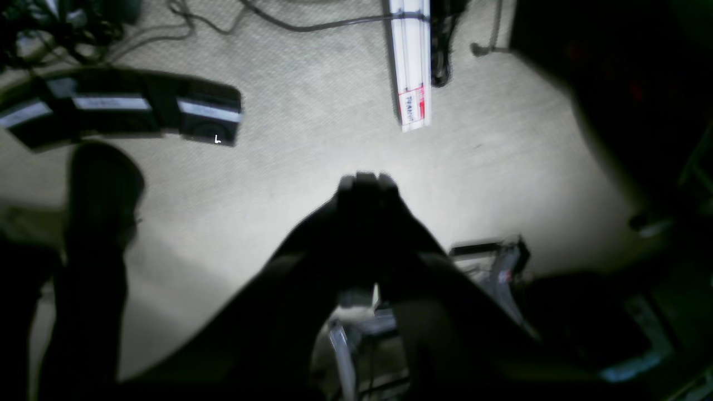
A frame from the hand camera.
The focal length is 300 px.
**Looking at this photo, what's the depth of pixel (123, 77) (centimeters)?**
Roughly 45.8 cm.

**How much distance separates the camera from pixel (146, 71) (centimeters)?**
46.5 cm or so.

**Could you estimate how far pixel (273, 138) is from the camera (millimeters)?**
The depth is 607 mm.

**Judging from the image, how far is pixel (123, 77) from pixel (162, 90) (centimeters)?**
roughly 5.3 cm

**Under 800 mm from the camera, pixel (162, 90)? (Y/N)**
Y

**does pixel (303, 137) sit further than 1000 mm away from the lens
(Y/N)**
N

